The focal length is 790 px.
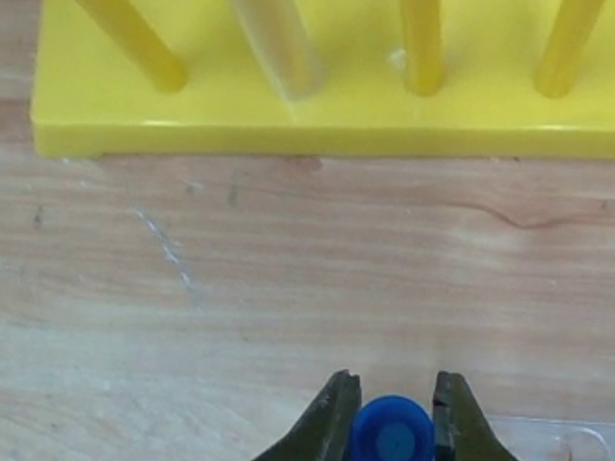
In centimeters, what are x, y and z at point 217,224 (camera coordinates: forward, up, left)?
(21.3, 0.1, 2.2)

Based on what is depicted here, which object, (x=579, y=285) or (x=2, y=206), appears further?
(x=2, y=206)

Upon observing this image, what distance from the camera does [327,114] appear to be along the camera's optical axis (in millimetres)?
201

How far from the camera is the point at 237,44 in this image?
0.208 metres

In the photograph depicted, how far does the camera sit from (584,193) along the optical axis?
0.199 m

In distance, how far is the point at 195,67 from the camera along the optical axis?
0.208 m

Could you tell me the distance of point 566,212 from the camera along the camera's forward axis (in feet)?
0.652

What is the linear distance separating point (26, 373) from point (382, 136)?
109 millimetres

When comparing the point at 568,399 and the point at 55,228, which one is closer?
the point at 568,399

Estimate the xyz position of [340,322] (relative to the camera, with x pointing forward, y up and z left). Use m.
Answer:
(0.202, -0.024, -0.009)

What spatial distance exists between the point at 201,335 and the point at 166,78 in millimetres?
64

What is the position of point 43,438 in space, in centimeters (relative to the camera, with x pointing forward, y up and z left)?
(20.8, -5.3, 6.6)

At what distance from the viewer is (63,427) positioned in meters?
0.208

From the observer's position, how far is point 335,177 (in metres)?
0.211

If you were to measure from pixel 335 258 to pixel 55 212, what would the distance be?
0.246 ft

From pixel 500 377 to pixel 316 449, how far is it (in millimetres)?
100

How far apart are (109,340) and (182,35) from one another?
0.080 meters

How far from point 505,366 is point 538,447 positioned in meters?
0.022

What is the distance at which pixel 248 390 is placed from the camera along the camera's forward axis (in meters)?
0.202

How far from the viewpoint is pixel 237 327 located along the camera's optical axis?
8.12 inches
